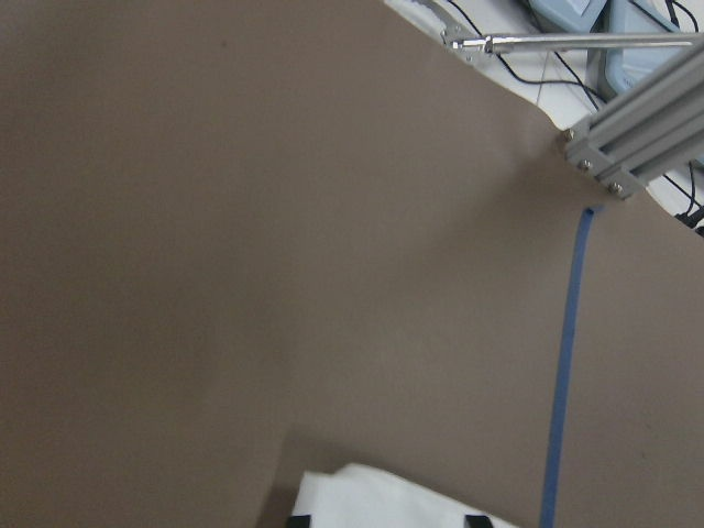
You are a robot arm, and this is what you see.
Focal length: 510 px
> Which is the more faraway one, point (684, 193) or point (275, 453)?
point (684, 193)
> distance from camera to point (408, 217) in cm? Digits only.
31.7
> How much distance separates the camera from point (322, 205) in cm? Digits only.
29.3
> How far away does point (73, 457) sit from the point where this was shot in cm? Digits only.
20.2
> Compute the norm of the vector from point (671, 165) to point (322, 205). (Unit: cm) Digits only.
26.2
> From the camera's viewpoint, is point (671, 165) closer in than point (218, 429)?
Nope
